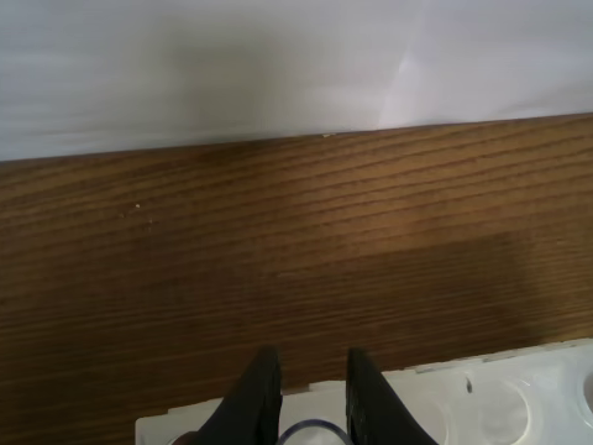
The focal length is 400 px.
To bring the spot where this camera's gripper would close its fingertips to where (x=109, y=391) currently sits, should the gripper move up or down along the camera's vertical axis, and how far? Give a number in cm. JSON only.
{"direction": "down", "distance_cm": 4.5}

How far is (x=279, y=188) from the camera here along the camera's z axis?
237mm

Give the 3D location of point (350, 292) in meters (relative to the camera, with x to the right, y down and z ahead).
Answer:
(0.029, 0.037, 0.214)

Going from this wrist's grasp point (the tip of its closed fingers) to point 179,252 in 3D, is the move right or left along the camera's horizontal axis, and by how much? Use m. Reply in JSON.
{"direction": "left", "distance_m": 0.068}

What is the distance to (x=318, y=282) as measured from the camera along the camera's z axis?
0.710ft

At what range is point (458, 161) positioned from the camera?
0.247 metres

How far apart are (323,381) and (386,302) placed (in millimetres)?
52

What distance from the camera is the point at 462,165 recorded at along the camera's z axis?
246mm

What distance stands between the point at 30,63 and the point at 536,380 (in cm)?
23.2

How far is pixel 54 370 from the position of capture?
0.199 metres

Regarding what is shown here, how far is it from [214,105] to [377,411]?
19.2 cm

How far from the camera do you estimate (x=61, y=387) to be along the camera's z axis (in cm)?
19.6

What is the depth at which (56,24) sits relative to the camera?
0.167m

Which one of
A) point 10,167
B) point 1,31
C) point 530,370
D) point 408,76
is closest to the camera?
point 530,370

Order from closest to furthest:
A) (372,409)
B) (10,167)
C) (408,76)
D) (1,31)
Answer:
1. (372,409)
2. (1,31)
3. (408,76)
4. (10,167)

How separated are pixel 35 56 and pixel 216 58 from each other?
0.079m

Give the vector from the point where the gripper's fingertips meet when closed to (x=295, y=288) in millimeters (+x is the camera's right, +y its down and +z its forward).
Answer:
(-4, -1, 119)

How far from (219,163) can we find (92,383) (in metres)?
0.134

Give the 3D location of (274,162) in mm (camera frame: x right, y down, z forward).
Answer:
(-13, -36, 244)

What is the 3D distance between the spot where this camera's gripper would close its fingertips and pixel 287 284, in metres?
0.120

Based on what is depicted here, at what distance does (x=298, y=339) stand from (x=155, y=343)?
0.237 ft

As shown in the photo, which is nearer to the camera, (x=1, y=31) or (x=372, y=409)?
(x=372, y=409)

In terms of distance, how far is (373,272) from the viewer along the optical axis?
21.9 cm

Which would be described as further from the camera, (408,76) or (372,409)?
(408,76)

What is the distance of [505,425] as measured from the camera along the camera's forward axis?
4.15 inches

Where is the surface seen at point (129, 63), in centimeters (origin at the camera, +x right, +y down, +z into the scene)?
(-7.8, -7.4, 18.9)
